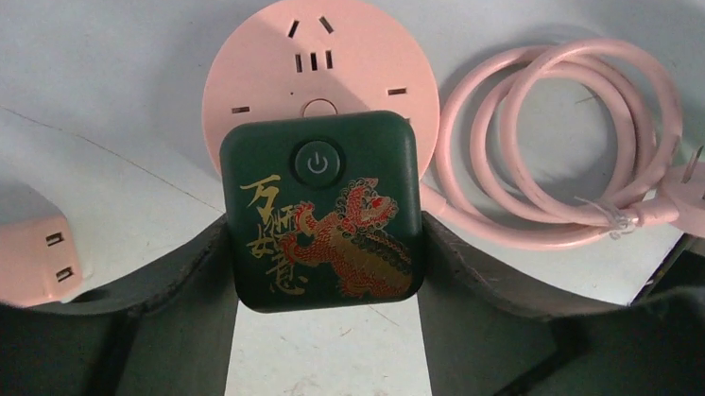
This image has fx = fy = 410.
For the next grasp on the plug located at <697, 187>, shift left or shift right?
right
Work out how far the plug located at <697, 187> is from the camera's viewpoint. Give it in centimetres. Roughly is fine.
18
